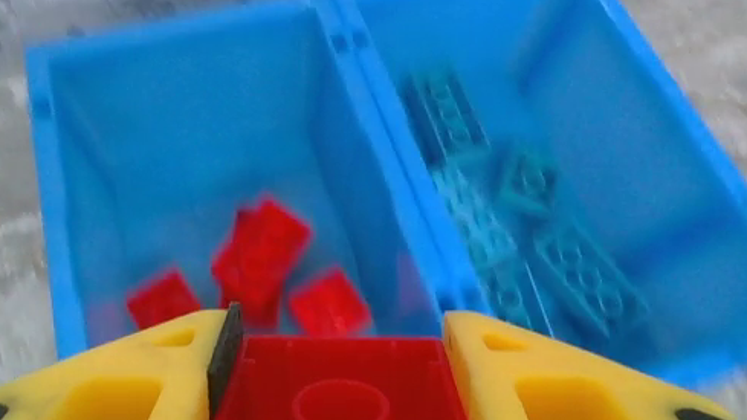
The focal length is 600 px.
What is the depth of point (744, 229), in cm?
26.7
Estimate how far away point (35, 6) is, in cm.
37.6
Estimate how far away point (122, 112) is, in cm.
32.5
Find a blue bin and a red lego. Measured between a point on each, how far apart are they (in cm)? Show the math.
Blue bin: at (561, 78), depth: about 37.1 cm
Red lego: at (327, 307), depth: about 30.1 cm
Difference across the image: about 18.8 cm
Depth difference = 37.1 - 30.1 = 7.0 cm
Distance = sqrt(difference across the image^2 + depth difference^2) = sqrt(18.8^2 + 7.0^2) = 20.1 cm
